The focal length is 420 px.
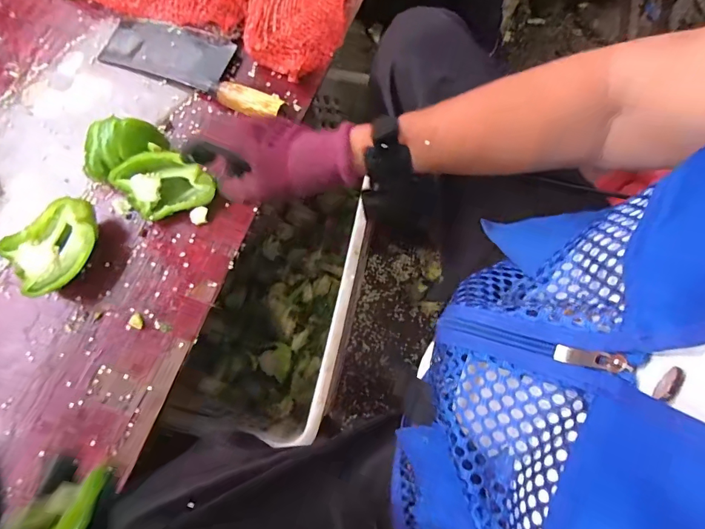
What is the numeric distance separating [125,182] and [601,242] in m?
0.450

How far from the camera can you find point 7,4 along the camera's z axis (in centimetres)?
56.8

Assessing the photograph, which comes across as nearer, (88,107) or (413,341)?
(88,107)

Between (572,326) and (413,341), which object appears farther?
(413,341)

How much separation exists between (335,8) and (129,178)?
1.051 ft

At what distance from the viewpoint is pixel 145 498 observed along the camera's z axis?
1.182 feet

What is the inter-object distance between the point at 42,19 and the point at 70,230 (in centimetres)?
34.1

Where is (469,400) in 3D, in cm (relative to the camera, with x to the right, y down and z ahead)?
(6.4, 7.4, 22.8)

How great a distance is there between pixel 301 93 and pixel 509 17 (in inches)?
25.43

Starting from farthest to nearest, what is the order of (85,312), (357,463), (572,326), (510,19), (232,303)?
(510,19) > (232,303) > (85,312) > (357,463) > (572,326)

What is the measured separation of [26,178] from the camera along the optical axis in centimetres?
50.3

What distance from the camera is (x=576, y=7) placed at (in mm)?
971

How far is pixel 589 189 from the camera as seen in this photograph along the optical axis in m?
0.396

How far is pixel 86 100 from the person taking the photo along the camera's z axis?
525 mm

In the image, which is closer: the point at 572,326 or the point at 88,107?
the point at 572,326

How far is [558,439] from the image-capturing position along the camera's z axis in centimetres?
18.9

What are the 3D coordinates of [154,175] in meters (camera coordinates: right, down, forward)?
(-0.219, -0.098, 0.458)

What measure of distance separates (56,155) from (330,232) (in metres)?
0.426

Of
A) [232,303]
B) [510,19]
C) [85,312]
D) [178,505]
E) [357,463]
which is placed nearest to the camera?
[178,505]

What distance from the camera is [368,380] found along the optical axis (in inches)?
31.27

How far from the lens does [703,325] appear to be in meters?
0.152

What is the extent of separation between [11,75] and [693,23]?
1.308m

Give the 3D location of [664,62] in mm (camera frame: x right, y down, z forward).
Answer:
(195, -126, 260)
